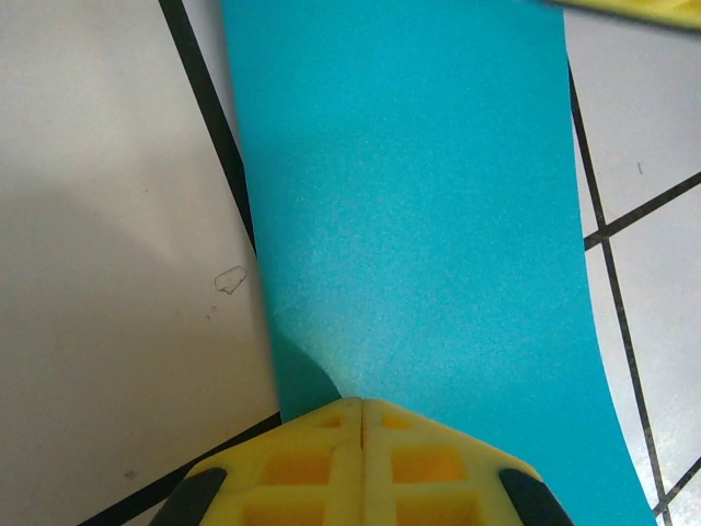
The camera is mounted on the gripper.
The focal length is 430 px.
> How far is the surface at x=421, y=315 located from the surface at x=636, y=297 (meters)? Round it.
0.09
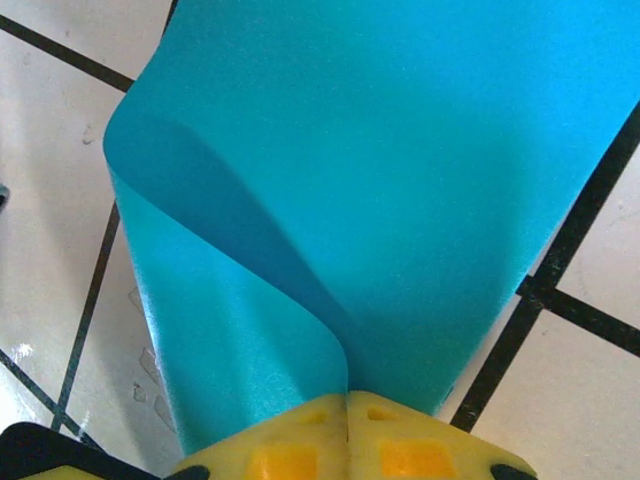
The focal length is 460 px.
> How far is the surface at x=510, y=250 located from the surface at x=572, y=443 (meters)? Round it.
0.03
